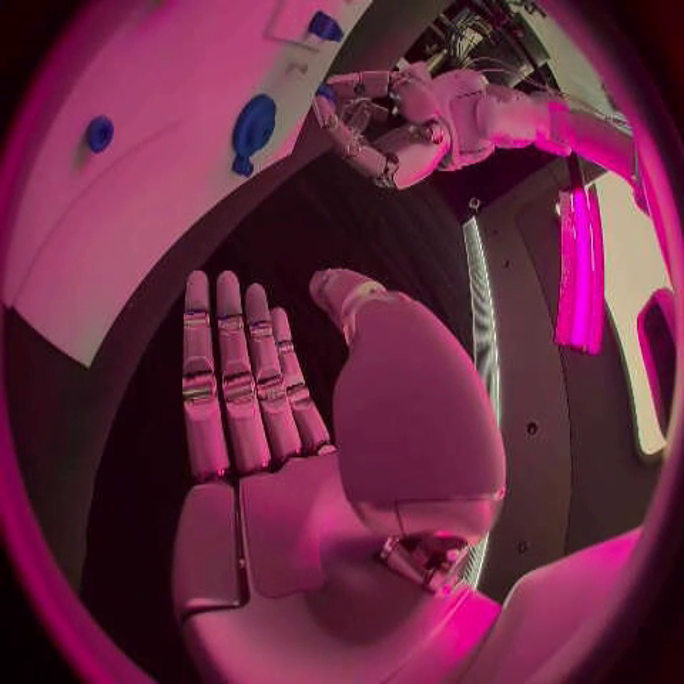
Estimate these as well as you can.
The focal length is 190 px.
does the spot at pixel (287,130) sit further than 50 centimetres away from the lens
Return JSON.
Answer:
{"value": false}
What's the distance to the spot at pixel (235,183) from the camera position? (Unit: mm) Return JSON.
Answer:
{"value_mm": 194}
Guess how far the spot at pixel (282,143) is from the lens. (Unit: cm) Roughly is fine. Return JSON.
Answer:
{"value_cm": 23}
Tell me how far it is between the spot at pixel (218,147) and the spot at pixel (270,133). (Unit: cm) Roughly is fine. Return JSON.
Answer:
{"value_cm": 6}
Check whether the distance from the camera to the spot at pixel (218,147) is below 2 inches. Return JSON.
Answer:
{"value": false}
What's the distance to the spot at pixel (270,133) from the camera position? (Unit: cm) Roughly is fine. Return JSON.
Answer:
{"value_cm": 16}
